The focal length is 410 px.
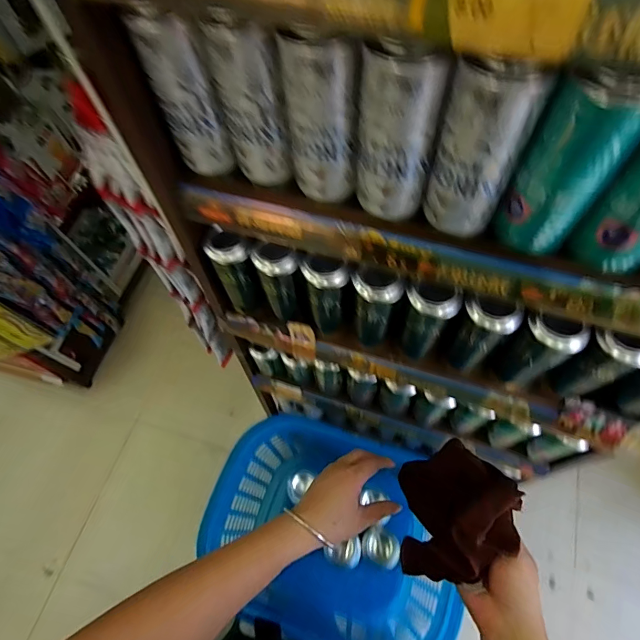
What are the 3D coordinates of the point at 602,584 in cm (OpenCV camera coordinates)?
(86.3, 80.5, 123.9)

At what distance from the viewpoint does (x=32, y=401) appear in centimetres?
163.2

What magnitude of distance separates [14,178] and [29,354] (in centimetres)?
56.1

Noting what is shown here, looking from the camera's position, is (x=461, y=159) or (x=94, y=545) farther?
(x=94, y=545)

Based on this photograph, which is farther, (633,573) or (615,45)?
(633,573)

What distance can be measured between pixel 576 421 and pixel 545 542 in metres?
1.00

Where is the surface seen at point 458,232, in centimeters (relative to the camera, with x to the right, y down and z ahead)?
(13.2, -8.3, 38.4)

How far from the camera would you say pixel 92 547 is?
1383 mm

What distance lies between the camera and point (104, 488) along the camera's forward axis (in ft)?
4.76

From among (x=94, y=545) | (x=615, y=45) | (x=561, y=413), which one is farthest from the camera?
(x=94, y=545)

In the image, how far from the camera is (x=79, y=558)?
1.36 meters

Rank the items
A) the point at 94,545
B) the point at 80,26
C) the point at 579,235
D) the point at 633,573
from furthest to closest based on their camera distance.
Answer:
the point at 94,545 > the point at 633,573 > the point at 579,235 > the point at 80,26

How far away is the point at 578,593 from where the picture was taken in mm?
1238

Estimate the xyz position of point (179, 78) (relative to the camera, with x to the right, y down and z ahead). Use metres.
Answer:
(-0.121, -0.208, 0.350)

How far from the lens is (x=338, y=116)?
338 millimetres

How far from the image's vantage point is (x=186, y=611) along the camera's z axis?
36.7cm

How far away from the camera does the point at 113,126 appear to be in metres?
0.38

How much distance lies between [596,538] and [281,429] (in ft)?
3.85

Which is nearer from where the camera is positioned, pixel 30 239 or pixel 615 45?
pixel 615 45

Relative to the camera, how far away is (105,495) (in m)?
1.44

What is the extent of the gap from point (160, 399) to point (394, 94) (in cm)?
148.9

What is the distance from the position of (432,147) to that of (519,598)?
405 mm

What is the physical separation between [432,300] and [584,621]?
1.35m
